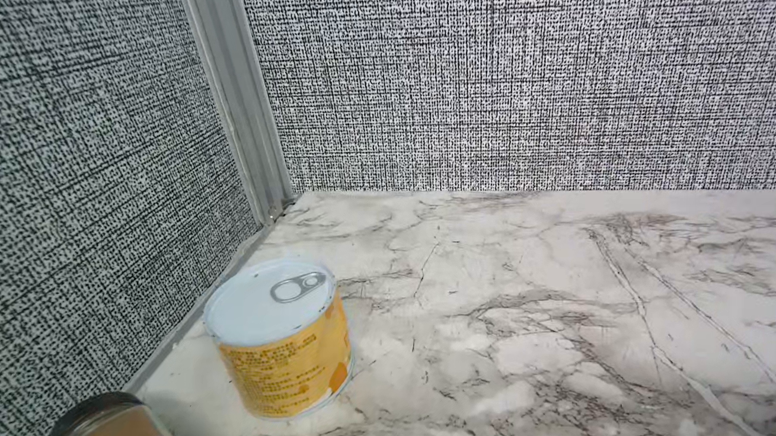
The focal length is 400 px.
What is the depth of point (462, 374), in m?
0.26
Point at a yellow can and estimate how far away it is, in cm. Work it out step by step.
Position in the image: (273, 314)
Edges: (252, 266), (320, 403)
Size in the image = √((320 - 252)² + (403 - 266)²) = 153 px
Physical size ≈ 9.2 cm
Depth = focal length · physical size / size in the image = 400 · 9.2 / 153 = 24.1 cm
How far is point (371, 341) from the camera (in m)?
0.29
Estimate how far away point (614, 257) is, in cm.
35.8
